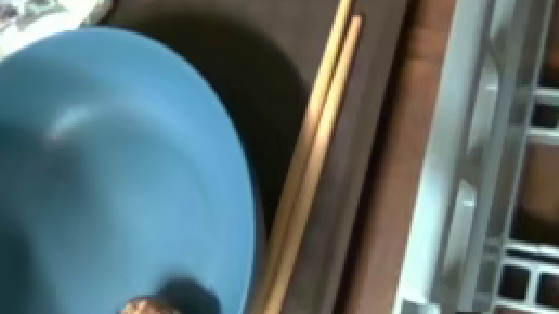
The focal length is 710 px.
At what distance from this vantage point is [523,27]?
249mm

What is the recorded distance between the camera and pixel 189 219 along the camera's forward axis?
0.344m

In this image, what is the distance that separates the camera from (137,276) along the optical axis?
0.350 m

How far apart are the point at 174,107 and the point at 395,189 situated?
11.3cm

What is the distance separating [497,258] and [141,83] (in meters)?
0.183

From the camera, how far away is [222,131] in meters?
0.310

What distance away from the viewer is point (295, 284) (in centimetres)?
31.5

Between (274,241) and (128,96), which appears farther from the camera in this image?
(128,96)

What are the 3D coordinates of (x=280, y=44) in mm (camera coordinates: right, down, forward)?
(0, -55, 345)

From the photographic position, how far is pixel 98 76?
35.3 cm

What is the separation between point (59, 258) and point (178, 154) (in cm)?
8.9

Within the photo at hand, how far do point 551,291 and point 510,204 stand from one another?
0.036 metres

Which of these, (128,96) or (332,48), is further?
(128,96)

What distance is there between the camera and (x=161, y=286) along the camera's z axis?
1.125ft

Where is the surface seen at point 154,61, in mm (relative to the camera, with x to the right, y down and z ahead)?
(-57, -43, 322)

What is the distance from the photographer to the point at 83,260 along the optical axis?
365 millimetres

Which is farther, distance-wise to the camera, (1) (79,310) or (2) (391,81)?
(1) (79,310)

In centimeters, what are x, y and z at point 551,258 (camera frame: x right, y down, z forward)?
(10.2, 3.9, 26.7)

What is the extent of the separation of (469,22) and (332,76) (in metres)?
0.122

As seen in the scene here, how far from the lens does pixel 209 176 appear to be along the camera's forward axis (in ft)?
1.115

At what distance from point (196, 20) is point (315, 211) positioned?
4.85 inches
